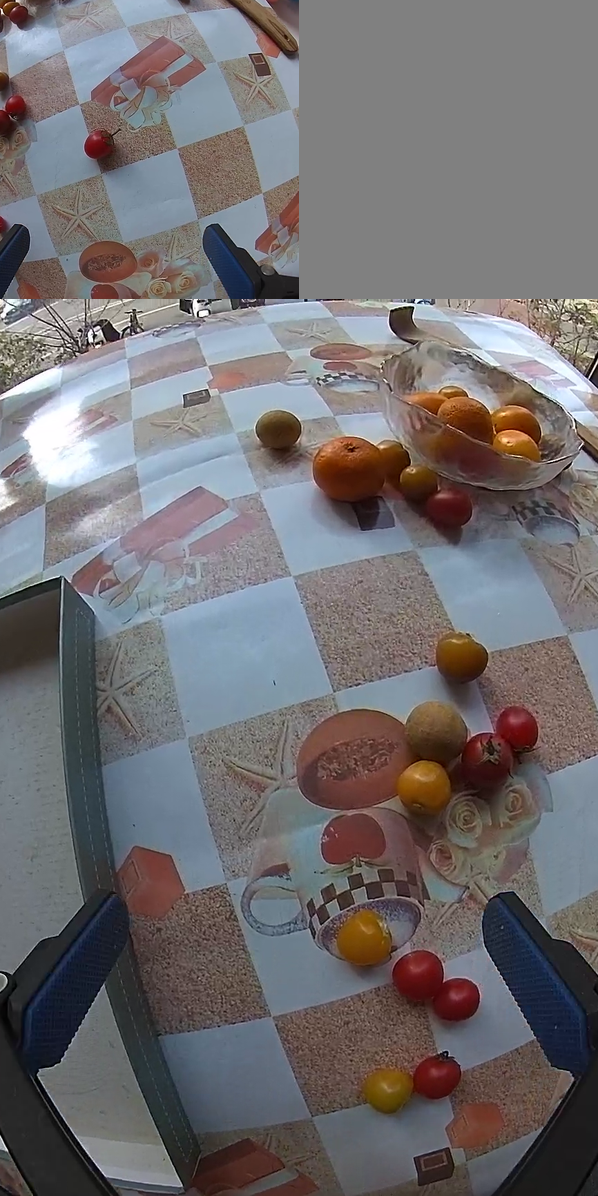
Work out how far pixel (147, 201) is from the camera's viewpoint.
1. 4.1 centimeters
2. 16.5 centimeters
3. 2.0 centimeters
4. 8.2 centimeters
2
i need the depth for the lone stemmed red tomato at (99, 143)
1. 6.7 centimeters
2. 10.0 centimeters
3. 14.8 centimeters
3
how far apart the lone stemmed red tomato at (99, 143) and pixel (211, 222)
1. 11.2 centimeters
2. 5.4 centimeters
1
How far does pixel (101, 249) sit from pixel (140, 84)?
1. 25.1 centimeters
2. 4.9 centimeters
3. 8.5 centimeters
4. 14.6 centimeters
4
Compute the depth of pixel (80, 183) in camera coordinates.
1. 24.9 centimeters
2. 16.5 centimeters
2
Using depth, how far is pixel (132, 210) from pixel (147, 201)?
1.4 centimeters.
